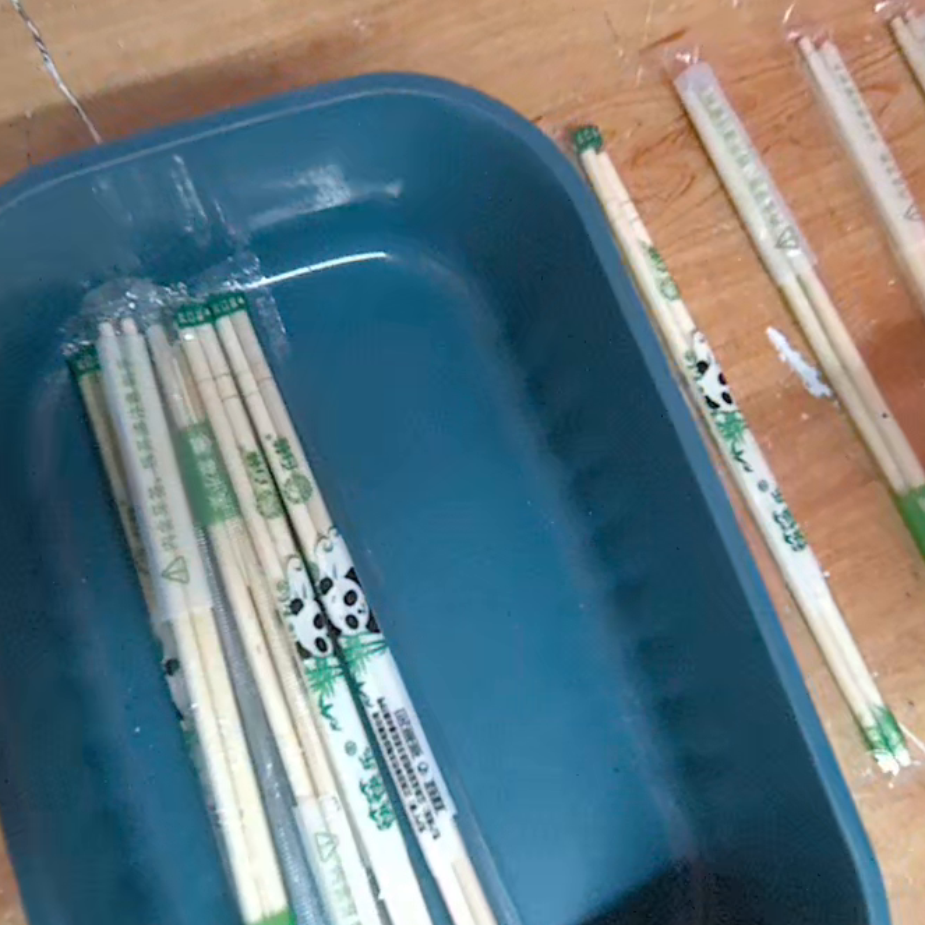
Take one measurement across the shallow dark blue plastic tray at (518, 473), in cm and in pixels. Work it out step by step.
Real size: about 16.5 cm
Opposite edges: (7, 843), (766, 601)
Size in pixels = sqrt((766 - 7)^2 + (843 - 601)^2) = 797 px
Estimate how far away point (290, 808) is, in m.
0.240
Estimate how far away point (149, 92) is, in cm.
28.2
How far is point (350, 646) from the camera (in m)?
0.251
